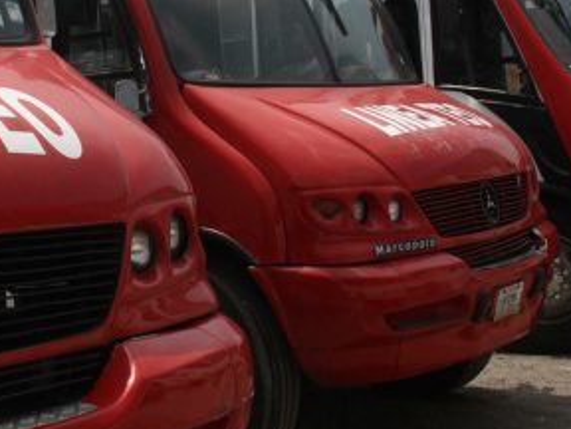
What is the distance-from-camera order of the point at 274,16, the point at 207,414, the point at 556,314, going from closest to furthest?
1. the point at 207,414
2. the point at 274,16
3. the point at 556,314

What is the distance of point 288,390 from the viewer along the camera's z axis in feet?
17.4

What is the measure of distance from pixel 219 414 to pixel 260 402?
1.90 meters

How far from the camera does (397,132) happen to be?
18.7 feet

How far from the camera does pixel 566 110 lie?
26.3 ft

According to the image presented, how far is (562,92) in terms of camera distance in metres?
8.02

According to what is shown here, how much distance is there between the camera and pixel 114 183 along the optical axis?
3.28 metres

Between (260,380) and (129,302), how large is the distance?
209 cm

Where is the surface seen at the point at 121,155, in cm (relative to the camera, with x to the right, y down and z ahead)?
(-41, -15, 339)

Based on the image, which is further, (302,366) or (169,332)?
(302,366)

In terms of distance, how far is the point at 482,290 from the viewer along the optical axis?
566cm

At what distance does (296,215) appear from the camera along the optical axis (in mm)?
5246

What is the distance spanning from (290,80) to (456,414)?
1877 mm

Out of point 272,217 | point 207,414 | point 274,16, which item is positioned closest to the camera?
point 207,414

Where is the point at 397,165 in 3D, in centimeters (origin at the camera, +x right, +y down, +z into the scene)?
(44, -20, 550)

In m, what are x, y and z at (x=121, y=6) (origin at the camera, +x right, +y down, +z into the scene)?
(-0.68, -0.87, 5.62)

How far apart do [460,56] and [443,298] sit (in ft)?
10.7

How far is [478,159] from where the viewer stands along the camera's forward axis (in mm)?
5942

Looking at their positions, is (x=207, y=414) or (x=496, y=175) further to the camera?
(x=496, y=175)

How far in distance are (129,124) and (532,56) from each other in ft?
16.1

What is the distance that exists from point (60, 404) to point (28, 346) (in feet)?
0.55

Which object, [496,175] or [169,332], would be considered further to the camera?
[496,175]

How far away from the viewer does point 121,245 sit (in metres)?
3.27
